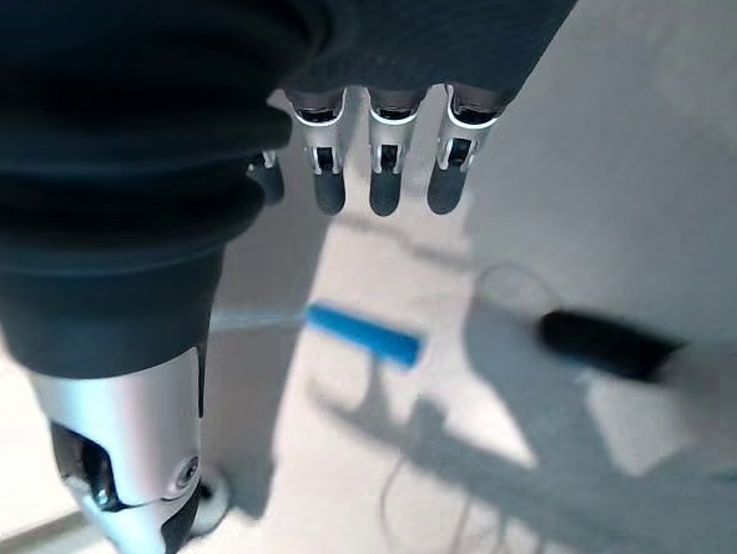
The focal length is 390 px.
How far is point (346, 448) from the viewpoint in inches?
21.70

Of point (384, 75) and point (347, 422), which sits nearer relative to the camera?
point (384, 75)

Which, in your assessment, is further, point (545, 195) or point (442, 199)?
point (545, 195)

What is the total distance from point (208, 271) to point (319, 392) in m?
0.538

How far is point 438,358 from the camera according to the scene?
0.532 metres

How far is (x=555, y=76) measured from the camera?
1.752 ft

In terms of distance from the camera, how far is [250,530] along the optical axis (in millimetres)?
580

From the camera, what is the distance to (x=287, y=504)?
0.566 m

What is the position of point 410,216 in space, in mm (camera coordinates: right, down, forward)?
(57, -82, 557)

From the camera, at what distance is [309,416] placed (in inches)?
22.51

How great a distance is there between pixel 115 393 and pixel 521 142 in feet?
1.855

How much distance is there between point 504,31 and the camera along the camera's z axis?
86 millimetres

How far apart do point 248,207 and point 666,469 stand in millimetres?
561

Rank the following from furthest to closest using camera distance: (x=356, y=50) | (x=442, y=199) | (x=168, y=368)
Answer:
(x=442, y=199) → (x=356, y=50) → (x=168, y=368)

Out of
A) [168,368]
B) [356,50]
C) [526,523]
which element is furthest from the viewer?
[526,523]

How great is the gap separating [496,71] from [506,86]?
0.043 feet

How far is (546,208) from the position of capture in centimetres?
52.1

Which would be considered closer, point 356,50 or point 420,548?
point 356,50

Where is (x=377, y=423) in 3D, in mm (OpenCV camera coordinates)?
(11, 205, 543)

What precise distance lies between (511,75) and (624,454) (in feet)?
1.649

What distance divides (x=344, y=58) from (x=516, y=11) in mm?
34

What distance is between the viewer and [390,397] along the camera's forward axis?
1.780ft

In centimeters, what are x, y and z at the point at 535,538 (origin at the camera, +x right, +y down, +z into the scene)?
(19.8, 31.3, 47.4)
